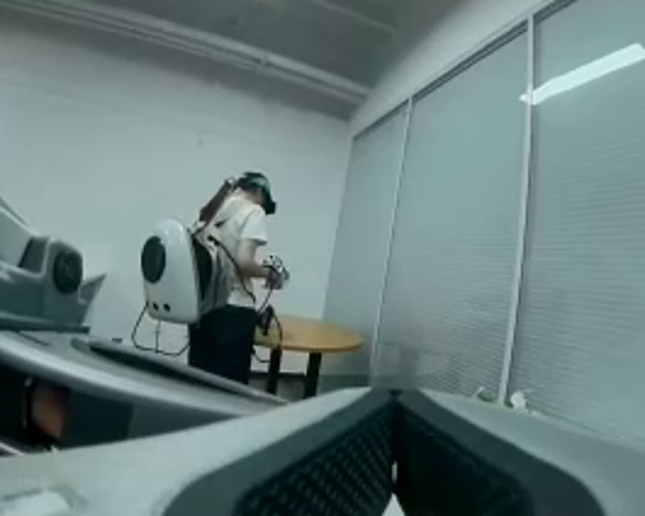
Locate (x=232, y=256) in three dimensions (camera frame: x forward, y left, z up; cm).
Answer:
(170.8, 41.3, 0.2)

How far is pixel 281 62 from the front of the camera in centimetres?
295.4

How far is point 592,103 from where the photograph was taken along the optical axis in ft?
3.290

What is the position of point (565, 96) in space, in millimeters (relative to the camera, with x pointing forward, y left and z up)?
(1121, -924, 613)

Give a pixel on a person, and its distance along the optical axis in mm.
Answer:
(232,273), 1736 mm

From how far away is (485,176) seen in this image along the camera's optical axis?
1545 mm

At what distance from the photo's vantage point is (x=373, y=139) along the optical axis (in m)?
2.990

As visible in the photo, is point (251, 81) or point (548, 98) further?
point (251, 81)

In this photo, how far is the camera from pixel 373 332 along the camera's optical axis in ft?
7.844

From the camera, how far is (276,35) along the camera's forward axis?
3.282m

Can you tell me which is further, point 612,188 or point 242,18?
point 242,18

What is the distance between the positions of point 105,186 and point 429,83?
2789 mm

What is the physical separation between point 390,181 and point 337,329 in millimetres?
1109

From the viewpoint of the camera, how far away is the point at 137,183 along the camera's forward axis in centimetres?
311.5

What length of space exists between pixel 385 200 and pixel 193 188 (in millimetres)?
1754

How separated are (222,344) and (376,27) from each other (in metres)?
3.097

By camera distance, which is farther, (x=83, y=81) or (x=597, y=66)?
(x=83, y=81)

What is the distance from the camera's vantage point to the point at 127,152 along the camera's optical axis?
3092 mm
